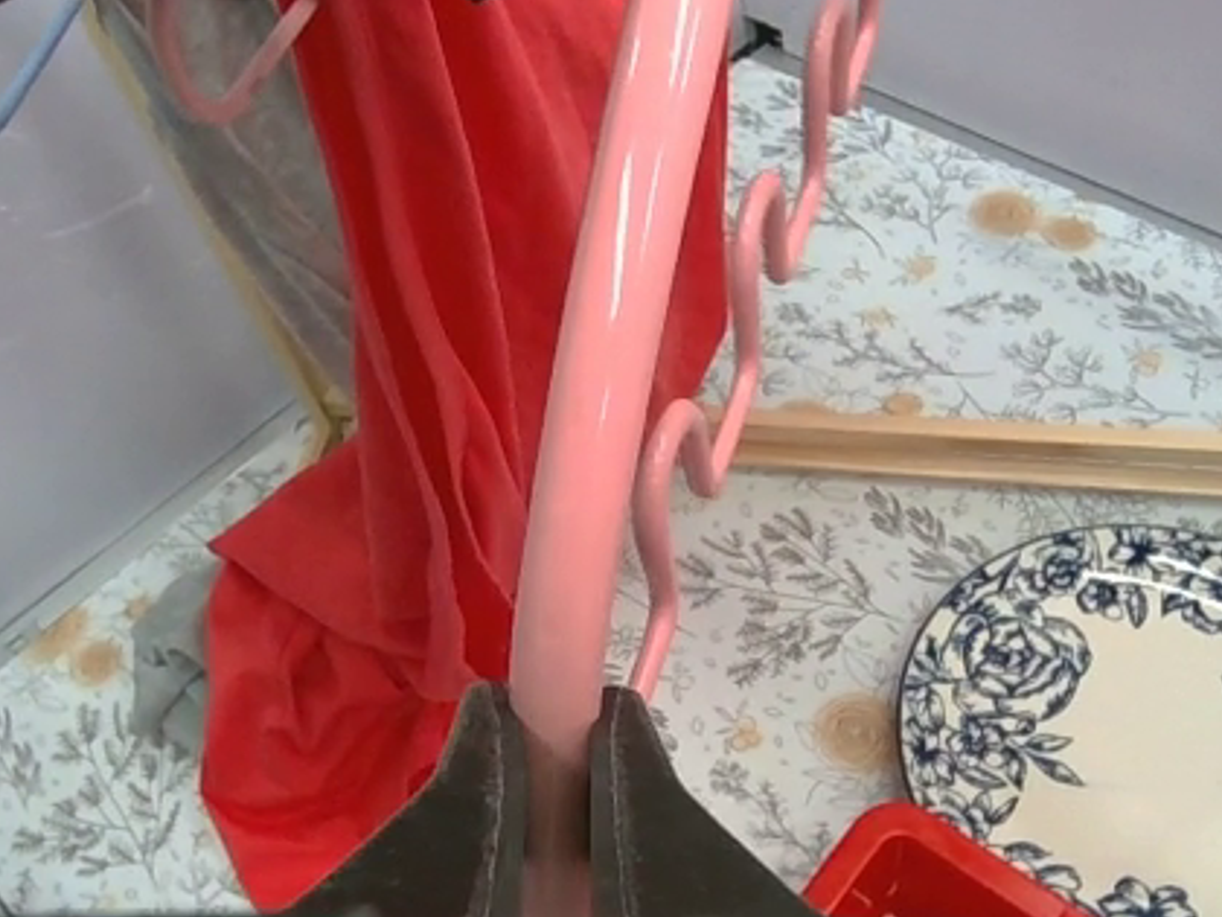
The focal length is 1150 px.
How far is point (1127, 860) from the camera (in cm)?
46.9
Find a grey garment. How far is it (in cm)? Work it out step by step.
Location: (173, 633)
Edge pixels: (164, 741), (178, 581)
Size in pixels = √((178 - 164)² + (741 - 581)²) = 161 px
Physical size ≈ 8.2 cm
Distance = focal length · physical size / size in pixels = 1150 · 8.2 / 161 = 58.6 cm
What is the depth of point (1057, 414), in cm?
60.4
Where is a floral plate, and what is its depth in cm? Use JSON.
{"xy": [1147, 711], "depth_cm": 50.1}
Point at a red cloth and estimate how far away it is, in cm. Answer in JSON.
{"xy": [338, 682], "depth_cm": 51.5}
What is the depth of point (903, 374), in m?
0.636
